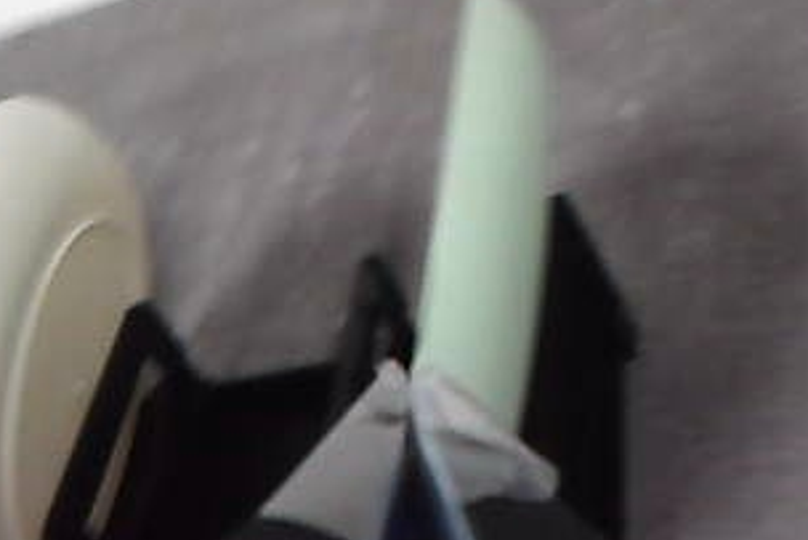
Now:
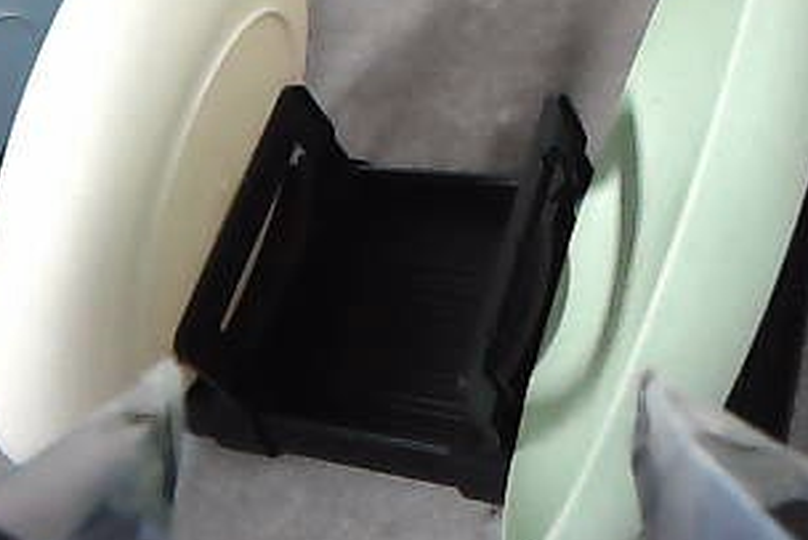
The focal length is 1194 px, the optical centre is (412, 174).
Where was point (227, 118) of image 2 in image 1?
[74, 318]
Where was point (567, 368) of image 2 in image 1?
hidden
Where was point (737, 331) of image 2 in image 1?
[510, 320]
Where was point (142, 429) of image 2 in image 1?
on the gripper
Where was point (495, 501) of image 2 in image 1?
out of view
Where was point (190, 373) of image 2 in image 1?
out of view
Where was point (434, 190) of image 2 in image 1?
[281, 393]
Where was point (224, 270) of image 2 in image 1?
[84, 475]
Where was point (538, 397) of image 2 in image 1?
hidden
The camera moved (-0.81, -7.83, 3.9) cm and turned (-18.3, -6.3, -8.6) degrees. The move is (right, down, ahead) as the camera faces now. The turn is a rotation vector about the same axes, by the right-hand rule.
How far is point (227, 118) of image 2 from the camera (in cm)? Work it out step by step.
Same point in image 1: (74, 318)
Lens distortion: small
Without the rotation = (74, 318) rotated by (18.3, 6.3, 8.6) degrees = (219, -108)
Shift in y = -108 − 118 = -226 px
Pixels from centre = -108 − 174 = -282 px
Depth = (focal length × move down − pixels from centre × move ahead) ÷ shift = (1194 × (-7.83) − (-282) × 3.9) ÷ (-226) = (-9349.02 − (-1099.8)) ÷ (-226) = -8249.22 ÷ (-226) = 36.5 cm
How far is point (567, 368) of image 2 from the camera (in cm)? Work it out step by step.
Same point in image 1: hidden, so can't triangulate
Estimated depth ≈ 38.3 cm
